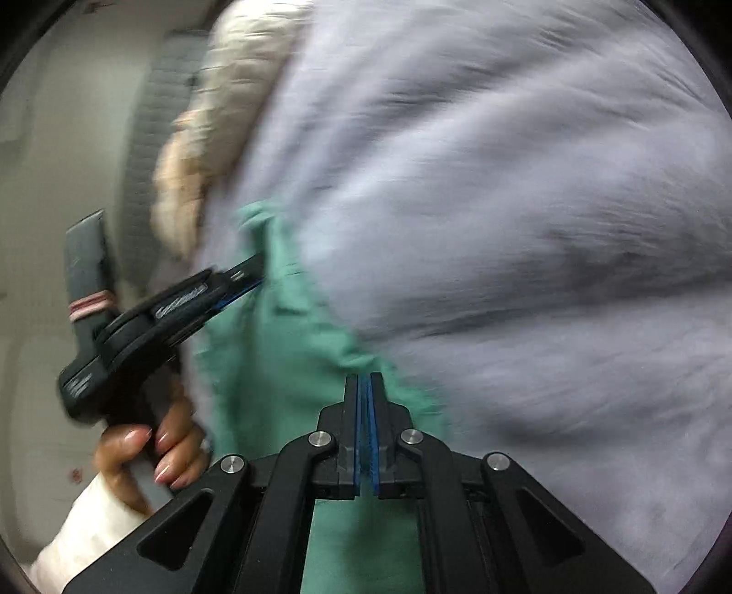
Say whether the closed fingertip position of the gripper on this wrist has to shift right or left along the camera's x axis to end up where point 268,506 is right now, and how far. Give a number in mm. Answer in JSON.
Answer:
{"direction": "left", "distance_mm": 21}

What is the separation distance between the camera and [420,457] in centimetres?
6.8

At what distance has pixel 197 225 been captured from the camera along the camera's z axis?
2.046 ft

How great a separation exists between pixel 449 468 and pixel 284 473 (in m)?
0.042

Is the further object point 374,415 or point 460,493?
point 374,415

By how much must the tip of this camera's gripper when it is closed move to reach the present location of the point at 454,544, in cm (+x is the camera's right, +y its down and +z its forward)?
(1.8, 0.9, -9.0)

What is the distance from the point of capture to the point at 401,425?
87 mm

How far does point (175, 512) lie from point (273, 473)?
2.9 cm

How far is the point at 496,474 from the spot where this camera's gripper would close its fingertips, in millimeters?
79

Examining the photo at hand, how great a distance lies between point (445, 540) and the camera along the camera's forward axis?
4.0cm

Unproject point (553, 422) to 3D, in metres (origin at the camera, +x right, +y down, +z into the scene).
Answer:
(0.053, 0.030, 0.059)

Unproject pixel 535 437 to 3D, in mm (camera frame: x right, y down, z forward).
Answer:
(50, 36, 63)

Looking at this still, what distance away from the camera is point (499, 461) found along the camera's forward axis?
0.205ft

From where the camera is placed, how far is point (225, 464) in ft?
0.208

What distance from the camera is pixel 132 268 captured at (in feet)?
4.721

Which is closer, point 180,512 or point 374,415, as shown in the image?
point 180,512

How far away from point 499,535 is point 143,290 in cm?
222.2

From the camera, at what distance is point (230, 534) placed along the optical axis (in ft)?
0.148

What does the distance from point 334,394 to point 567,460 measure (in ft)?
0.348

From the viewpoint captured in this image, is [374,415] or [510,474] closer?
[510,474]

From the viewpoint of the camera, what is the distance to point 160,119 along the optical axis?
0.894 m

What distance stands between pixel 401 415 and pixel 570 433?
5.7cm

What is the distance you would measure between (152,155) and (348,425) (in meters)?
1.664

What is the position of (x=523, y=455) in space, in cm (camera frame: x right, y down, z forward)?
(4.9, 4.3, 6.5)
